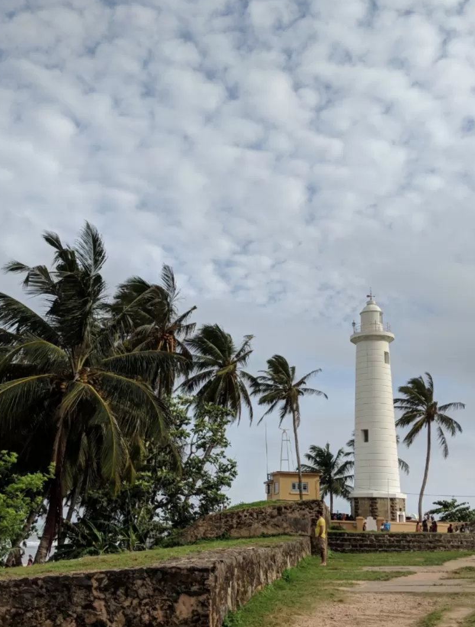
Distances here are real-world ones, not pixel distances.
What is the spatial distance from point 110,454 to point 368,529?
16324 mm

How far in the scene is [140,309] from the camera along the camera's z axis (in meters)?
24.8

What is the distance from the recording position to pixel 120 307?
75.2ft

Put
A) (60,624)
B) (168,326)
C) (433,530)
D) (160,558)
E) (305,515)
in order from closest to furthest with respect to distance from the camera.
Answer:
1. (60,624)
2. (160,558)
3. (305,515)
4. (168,326)
5. (433,530)

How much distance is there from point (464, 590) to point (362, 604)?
2191 millimetres

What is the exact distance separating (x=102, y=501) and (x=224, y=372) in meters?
8.81

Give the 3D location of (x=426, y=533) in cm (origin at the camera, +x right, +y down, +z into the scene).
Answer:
(648, 758, 2544)

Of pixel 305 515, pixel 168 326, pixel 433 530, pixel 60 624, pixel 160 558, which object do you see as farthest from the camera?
pixel 433 530

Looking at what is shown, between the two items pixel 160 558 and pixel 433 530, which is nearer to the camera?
pixel 160 558

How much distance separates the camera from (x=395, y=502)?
1366 inches

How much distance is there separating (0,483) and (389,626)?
1256cm

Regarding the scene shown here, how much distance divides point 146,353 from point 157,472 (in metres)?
4.57

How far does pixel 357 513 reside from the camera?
115 feet

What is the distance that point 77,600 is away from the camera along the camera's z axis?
6662 mm

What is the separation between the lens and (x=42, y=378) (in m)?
18.6

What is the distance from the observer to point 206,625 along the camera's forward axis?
21.7 feet

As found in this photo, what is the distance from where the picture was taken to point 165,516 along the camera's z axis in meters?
22.7

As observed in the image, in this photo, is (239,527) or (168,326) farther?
(168,326)

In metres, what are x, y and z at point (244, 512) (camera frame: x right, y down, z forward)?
(0.18, 5.36, 19.83)

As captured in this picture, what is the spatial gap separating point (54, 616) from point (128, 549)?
1352cm

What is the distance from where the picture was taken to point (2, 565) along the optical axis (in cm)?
1421

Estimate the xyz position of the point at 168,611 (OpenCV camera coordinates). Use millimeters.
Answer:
(-630, 2727, 6623)
